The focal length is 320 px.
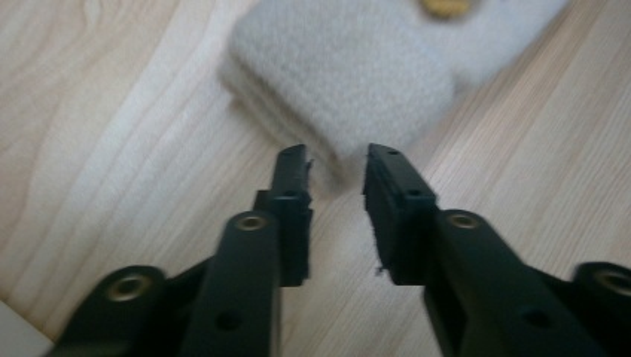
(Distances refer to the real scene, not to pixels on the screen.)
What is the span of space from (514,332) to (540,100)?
0.507 feet

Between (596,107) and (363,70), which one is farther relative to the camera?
(596,107)

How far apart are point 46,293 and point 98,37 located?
109 millimetres

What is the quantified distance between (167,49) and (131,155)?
0.051 metres

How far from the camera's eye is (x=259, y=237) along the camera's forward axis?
0.070 metres

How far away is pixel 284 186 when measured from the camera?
84mm

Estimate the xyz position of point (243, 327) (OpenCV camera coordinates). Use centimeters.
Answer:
(-1.1, 2.3, 4.9)

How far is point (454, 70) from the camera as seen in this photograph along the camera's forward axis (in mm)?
135

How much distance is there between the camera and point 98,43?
143 millimetres

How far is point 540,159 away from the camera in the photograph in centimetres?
15.6

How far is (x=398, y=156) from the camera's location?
9.9 cm

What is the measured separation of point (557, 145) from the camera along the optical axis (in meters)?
0.158

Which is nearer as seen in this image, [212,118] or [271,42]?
[271,42]

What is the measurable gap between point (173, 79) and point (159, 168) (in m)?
0.041

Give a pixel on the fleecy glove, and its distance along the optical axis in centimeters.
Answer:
(343, 82), 12.5 centimeters

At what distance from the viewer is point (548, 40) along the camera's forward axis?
0.551ft

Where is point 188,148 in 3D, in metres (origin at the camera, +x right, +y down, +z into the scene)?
(-0.055, -0.013, 0.139)

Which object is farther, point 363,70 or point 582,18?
point 582,18
